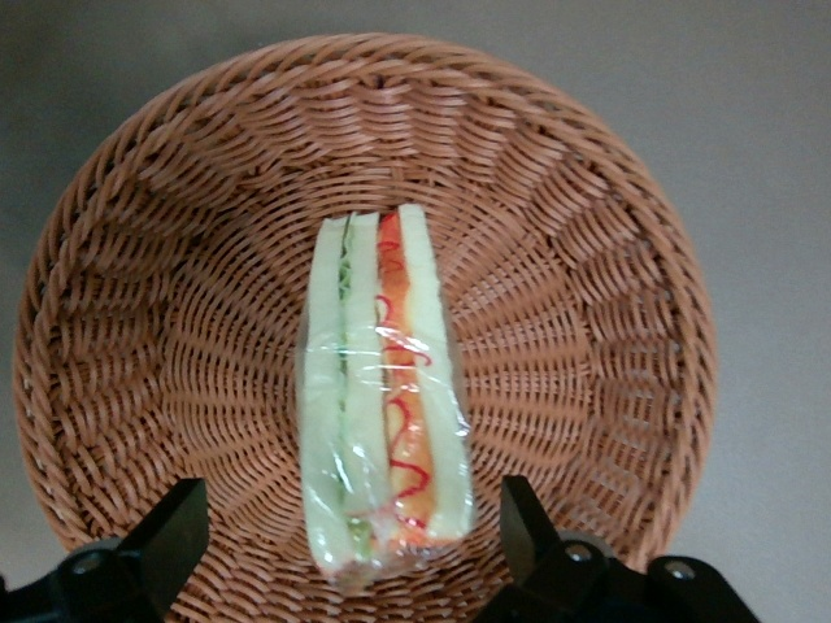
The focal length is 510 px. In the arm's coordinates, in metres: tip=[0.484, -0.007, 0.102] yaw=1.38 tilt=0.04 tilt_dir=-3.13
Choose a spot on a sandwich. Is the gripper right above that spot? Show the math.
Sandwich: at (384, 391)
Going straight down, the gripper lands at: (381, 479)
Offset right in the image: about 0.002 m
Offset up in the image: about 0.029 m
Image right, in the arm's axes = (cos(yaw), sin(yaw)) = (cos(1.38), sin(1.38)) = (0.190, 0.982)
Image up, in the arm's axes = (-sin(yaw), cos(yaw)) = (-0.982, 0.190)
Move = offset right * image right + offset up * image up = 0.002 * (0.190, 0.982) + 0.029 * (-0.982, 0.190) = (-0.028, 0.007) m
New position = tip + move = (0.484, -0.007) + (-0.028, 0.007) = (0.456, 0.000) m
Length of the move = sqrt((-0.028)^2 + 0.007^2) = 0.029 m
Lined up (within 0.02 m)? 0.029 >= 0.02, so no
